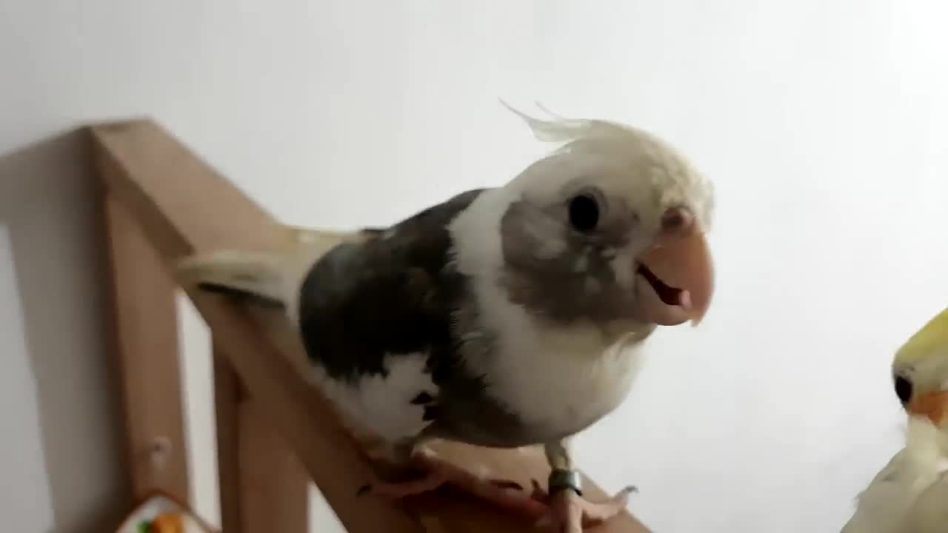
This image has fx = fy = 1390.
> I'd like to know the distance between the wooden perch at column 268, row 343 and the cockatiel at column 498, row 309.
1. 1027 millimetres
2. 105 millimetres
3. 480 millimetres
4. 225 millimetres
2.
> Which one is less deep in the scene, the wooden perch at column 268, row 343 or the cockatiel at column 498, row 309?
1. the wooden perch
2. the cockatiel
2.
